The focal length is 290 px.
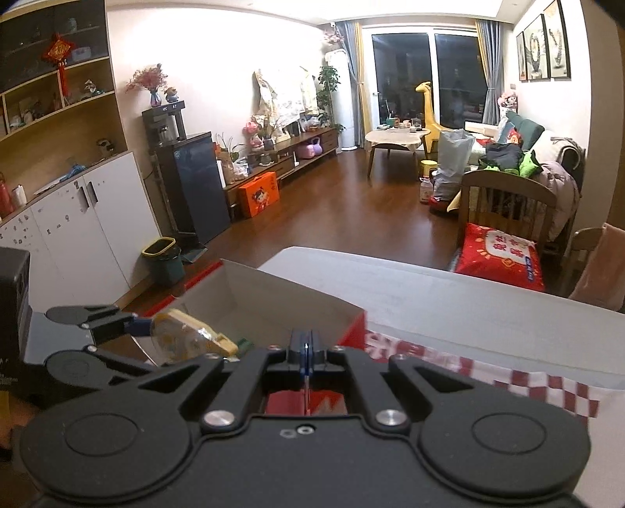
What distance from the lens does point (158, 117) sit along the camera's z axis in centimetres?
186.6

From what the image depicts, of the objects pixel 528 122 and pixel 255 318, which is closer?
pixel 255 318

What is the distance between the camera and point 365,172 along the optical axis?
11.156 ft

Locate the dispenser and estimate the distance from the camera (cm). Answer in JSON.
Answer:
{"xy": [188, 336], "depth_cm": 20.8}

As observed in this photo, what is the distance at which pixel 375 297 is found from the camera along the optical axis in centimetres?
51.9

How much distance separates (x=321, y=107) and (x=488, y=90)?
2592mm

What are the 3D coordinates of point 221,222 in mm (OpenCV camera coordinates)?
(-735, -396, 2447)

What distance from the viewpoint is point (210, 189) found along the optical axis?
89.17 inches

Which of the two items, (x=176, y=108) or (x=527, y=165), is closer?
(x=527, y=165)

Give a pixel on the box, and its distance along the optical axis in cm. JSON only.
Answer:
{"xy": [274, 301], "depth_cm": 46.1}

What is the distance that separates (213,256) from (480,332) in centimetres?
203.5

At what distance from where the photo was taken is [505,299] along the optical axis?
454 mm

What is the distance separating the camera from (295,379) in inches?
3.64

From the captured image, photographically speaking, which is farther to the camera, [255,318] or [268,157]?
[268,157]

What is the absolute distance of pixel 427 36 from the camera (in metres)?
3.094

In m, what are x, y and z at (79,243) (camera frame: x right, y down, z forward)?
(-1.396, -0.151, 1.397)

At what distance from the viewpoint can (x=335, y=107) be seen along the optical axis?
4.078 m

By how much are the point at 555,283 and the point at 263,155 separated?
2914mm
